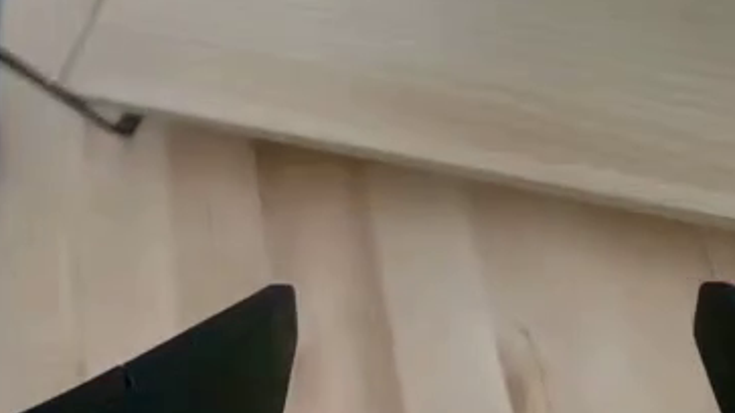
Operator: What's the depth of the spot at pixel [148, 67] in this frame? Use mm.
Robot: Approximately 316 mm.
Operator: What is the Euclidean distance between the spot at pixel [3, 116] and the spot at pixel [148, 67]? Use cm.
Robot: ~12.3 cm
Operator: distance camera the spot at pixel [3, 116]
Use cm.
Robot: The camera is 38.6 cm from the spot at pixel [3, 116].
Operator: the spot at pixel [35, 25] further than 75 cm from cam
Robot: no
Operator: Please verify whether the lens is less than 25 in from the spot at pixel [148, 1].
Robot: yes
